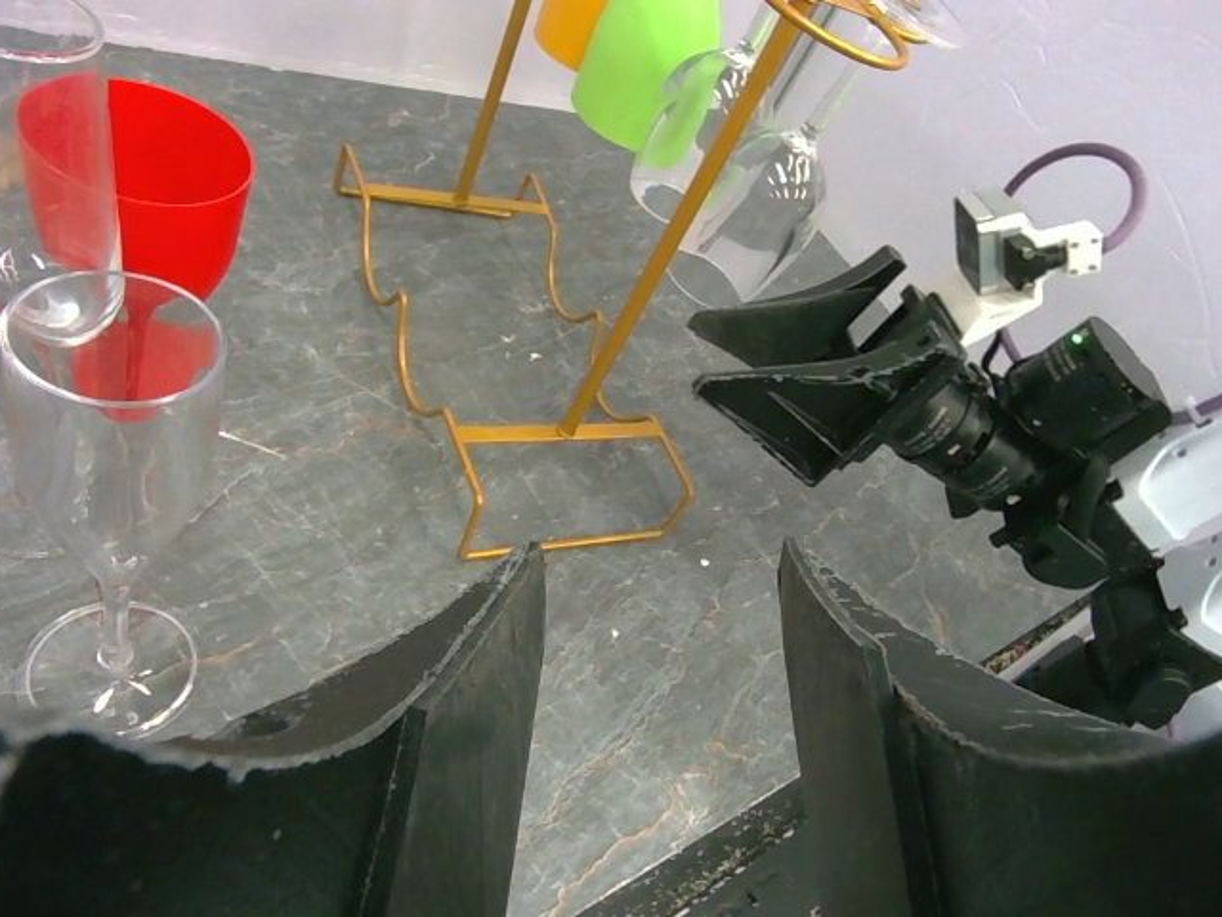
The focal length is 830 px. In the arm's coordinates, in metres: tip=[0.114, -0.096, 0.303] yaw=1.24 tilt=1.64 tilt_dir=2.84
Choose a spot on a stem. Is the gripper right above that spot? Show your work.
Stem: at (111, 635)
Where the gripper would land: below the picture
Offset right in the picture ≈ -0.131 m
Offset up in the picture ≈ 0.097 m
Picture right, in the arm's axes = (cos(yaw), sin(yaw)) = (cos(1.24), sin(1.24)) = (0.325, 0.946)
Picture up, in the arm's axes = (-sin(yaw), cos(yaw)) = (-0.946, 0.325)
Move = offset right · picture right + offset up · picture up = -0.131 · (0.325, 0.946) + 0.097 · (-0.946, 0.325) = (-0.134, -0.092) m
Target = tip + move = (0.114, -0.096) + (-0.134, -0.092) = (-0.020, -0.188) m
Length of the move = √((-0.134)² + (-0.092)²) = 0.163 m
Lined up (within 0.02 m)? 0.163 ≥ 0.02, so no
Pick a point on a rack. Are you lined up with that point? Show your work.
Rack: at (579, 430)
Where the gripper would land: below the picture
Offset right in the picture ≈ 0.058 m
Offset up in the picture ≈ 0.293 m
Picture right, in the arm's axes = (cos(yaw), sin(yaw)) = (cos(1.24), sin(1.24)) = (0.325, 0.946)
Picture up, in the arm's axes = (-sin(yaw), cos(yaw)) = (-0.946, 0.325)
Move = offset right · picture right + offset up · picture up = 0.058 · (0.325, 0.946) + 0.293 · (-0.946, 0.325) = (-0.258, 0.150) m
Target = tip + move = (0.114, -0.096) + (-0.258, 0.150) = (-0.144, 0.054) m
Length of the move = √((-0.258)² + 0.150²) = 0.298 m
Lined up (within 0.02 m)? 0.298 ≥ 0.02, so no
